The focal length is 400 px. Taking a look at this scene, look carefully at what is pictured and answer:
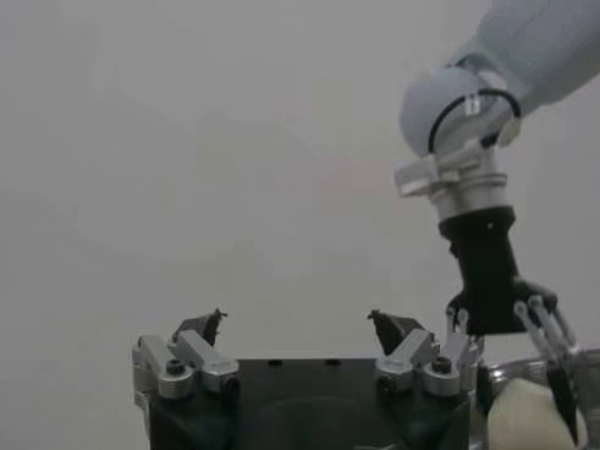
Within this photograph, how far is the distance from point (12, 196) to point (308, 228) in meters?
0.456

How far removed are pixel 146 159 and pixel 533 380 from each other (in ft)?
1.958

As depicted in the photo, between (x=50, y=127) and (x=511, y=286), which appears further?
(x=50, y=127)

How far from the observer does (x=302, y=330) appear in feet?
2.064

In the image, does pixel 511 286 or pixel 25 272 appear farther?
pixel 25 272

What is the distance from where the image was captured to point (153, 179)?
1.996ft

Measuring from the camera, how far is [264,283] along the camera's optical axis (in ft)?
2.054

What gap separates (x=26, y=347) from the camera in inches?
22.89

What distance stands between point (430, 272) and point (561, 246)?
24.3 centimetres

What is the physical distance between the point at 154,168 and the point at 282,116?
21.5 centimetres

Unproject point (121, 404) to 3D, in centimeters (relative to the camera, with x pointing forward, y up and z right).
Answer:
(59.4, -27.3, -27.3)

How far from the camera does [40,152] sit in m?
0.587

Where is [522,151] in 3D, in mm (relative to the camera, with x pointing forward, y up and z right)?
(729, 130, 391)

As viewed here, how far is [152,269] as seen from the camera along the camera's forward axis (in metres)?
0.606

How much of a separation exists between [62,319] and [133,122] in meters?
0.320

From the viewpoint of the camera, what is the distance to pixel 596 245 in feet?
2.377

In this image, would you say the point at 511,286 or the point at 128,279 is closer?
the point at 511,286

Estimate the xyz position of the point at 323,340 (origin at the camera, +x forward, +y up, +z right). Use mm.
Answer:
(632, -181, 36)

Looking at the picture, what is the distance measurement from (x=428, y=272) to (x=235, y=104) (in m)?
0.411

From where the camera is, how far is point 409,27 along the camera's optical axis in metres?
0.659

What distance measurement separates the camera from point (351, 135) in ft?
2.126
